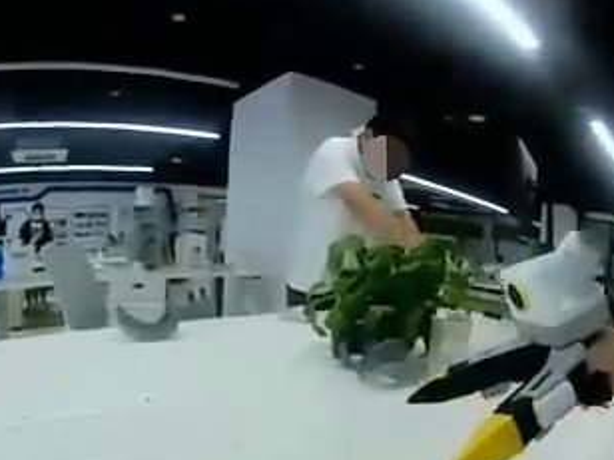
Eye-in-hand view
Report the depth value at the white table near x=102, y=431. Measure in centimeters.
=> About 45.7 centimeters.
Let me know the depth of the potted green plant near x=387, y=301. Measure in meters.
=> The potted green plant near x=387, y=301 sits about 0.841 meters away.
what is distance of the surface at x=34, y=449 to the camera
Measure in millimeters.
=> Its depth is about 384 millimeters.
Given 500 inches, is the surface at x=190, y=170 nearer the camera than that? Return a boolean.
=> True
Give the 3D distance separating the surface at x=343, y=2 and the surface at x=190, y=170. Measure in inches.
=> Looks like 124.4 inches.
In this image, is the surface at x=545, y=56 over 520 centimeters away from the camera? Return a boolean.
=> False
